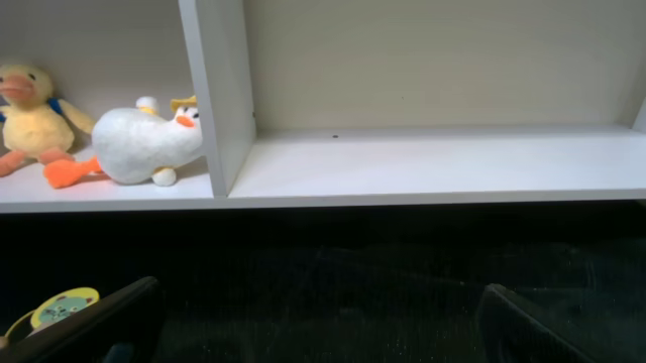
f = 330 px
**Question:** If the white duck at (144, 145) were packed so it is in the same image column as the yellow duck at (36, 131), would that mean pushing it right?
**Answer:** No.

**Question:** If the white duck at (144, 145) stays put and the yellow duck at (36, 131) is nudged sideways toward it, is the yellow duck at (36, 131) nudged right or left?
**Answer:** Right.

